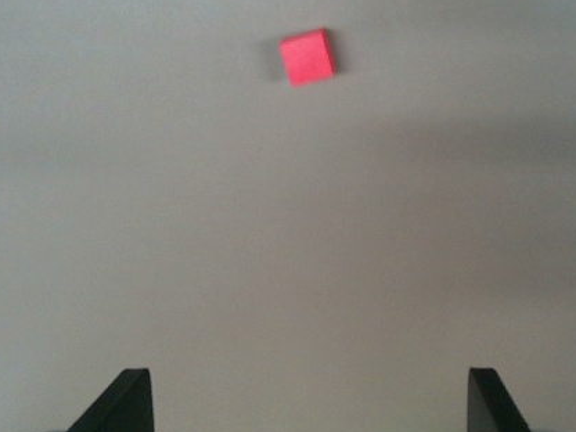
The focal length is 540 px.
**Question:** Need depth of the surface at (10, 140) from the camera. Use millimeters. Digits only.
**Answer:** 517

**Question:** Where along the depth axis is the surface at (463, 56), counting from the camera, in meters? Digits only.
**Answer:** 0.429

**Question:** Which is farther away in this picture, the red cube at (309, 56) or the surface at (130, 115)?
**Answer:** surface at (130, 115)

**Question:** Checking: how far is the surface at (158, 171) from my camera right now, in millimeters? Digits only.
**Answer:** 510

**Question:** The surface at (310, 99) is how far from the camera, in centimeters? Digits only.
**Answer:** 46.2

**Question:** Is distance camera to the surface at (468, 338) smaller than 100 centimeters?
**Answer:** Yes.

